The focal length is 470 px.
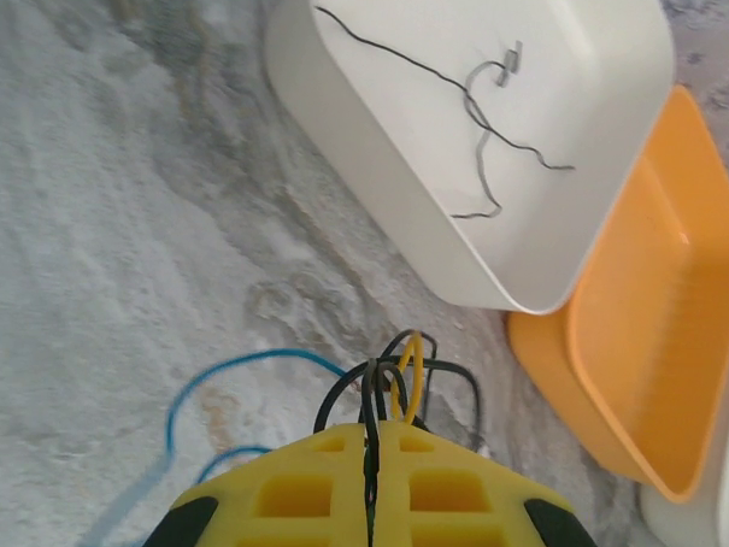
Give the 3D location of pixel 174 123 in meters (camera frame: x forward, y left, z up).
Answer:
(0.249, 0.101, 0.080)

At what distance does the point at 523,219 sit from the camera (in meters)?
0.395

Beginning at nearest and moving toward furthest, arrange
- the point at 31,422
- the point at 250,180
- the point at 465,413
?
1. the point at 31,422
2. the point at 250,180
3. the point at 465,413

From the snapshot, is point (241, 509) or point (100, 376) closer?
point (241, 509)

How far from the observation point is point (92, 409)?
0.218m

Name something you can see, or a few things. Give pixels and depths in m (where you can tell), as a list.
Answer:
- blue-green cable (215, 369)
- orange tray (658, 343): 0.517 m

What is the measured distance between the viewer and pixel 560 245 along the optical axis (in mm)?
352

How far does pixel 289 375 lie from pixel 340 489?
216 mm

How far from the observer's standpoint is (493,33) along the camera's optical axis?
40.5 centimetres

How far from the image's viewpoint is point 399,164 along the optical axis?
24.4cm

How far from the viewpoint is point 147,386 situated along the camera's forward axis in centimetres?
23.2

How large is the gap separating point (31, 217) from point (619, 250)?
0.508 meters

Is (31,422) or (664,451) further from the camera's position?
(664,451)

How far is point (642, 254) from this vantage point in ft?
1.719

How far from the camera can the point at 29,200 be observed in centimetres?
21.0

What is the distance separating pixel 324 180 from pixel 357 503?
256mm

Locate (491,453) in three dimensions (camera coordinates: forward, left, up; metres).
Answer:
(0.370, -0.099, -0.141)

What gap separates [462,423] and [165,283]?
234 mm
